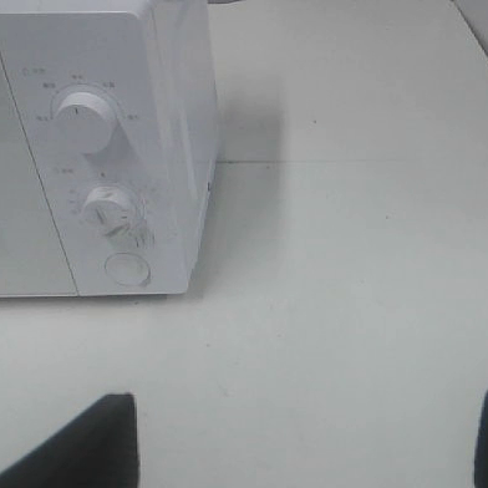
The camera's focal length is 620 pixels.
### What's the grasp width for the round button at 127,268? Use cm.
Approximately 3.6 centimeters.

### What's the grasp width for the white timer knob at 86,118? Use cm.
Approximately 3.6 centimeters.

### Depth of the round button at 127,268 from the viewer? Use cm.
Approximately 51.3 centimeters.

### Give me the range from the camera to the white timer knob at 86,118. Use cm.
Approximately 40.6 centimeters.

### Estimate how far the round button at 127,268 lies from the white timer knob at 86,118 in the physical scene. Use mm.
Approximately 144 millimeters.

